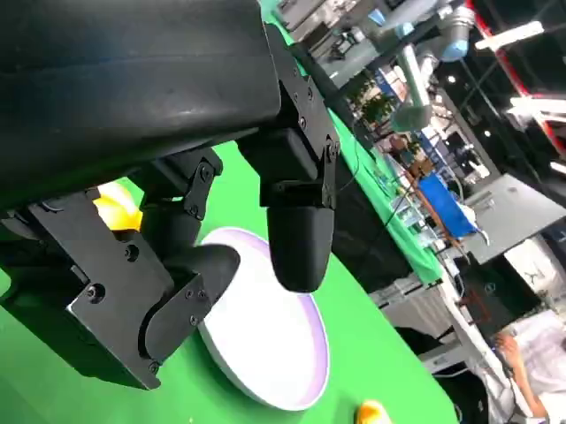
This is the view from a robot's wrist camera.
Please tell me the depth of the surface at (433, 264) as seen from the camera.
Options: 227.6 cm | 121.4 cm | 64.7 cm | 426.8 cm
121.4 cm
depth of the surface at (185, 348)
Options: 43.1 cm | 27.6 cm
27.6 cm
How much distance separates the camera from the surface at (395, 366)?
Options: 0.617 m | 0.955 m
0.617 m
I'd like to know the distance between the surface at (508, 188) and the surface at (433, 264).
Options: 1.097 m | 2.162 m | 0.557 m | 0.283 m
0.557 m
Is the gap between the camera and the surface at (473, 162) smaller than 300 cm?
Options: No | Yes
No
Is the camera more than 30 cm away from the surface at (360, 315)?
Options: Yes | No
Yes
